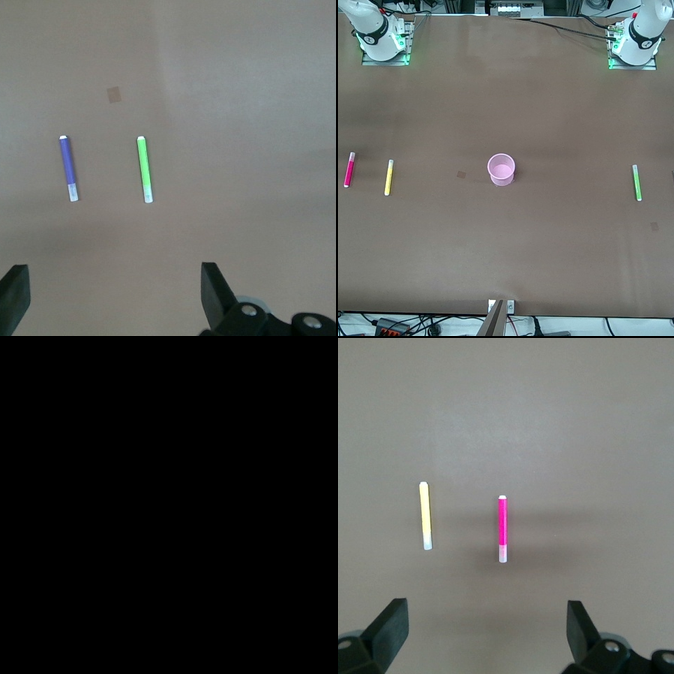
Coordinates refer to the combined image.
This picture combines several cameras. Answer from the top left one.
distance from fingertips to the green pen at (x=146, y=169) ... 41.7 cm.
